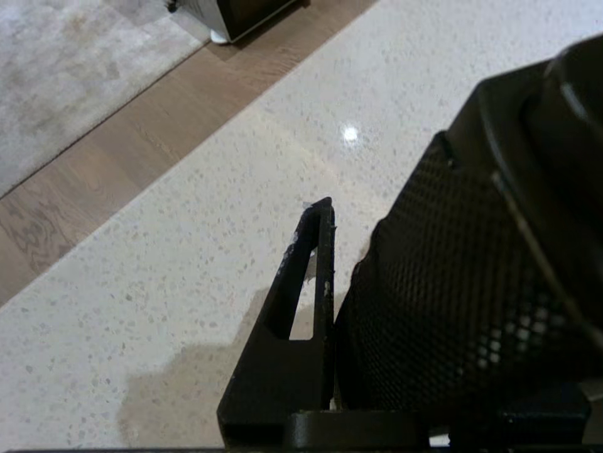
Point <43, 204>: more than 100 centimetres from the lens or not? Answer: Yes
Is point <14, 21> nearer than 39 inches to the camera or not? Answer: No
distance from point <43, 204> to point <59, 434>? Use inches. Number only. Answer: 55.6
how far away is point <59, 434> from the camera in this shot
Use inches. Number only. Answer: 9.2
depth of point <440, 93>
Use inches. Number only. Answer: 11.1
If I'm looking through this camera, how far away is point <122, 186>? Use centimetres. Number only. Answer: 141.3
